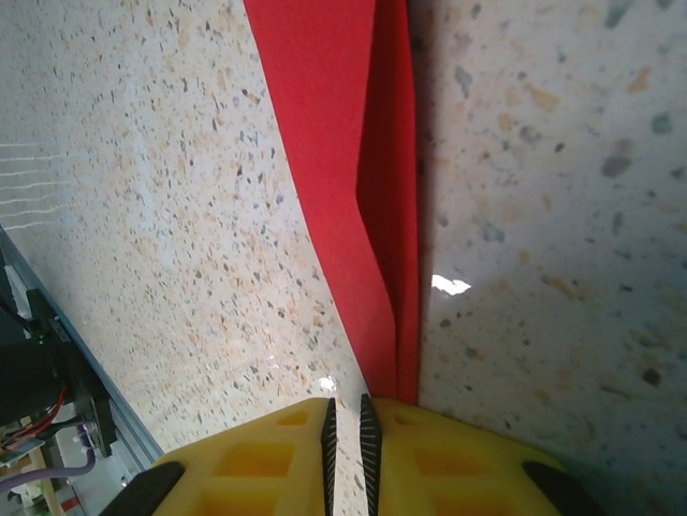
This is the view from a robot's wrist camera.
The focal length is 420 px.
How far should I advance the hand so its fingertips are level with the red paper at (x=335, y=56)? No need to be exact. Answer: 0.01 m
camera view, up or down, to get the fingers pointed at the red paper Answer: up
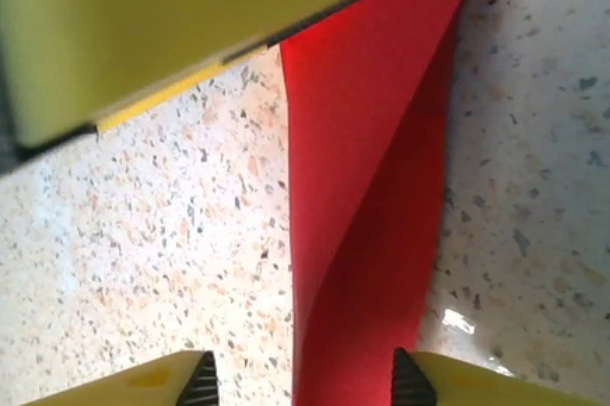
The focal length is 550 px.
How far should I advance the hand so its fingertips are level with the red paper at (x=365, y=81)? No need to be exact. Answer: 0.03 m
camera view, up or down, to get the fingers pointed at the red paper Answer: up
